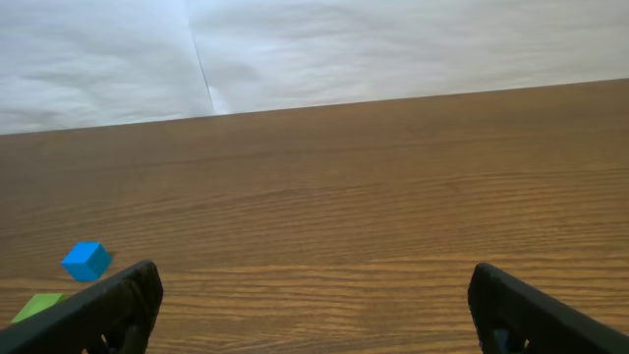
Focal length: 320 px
<question>If a tool sits on the right side of the blue cube located at <85, 262> in the camera's view and pushes it sideways, will the blue cube located at <85, 262> move away from the gripper?</question>
<answer>yes</answer>
<question>Suppose the image is cut in two down the middle and only the right piece is saved. Is the green cube located at <42, 300> in the saved piece?</question>
<answer>no</answer>
